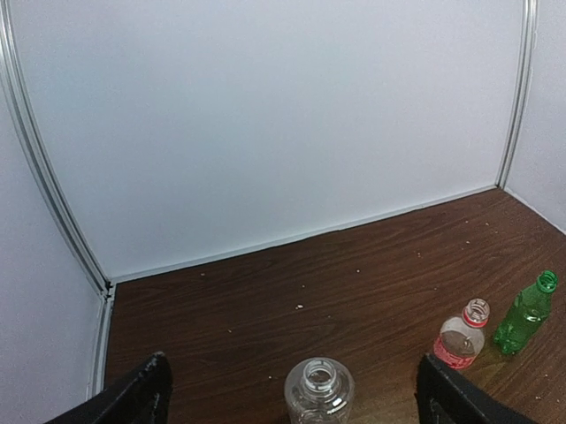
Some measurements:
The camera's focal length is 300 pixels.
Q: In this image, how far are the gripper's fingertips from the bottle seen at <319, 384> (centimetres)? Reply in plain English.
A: Measured at the fingertips, my distance to the bottle seen at <319, 384> is 16.1cm.
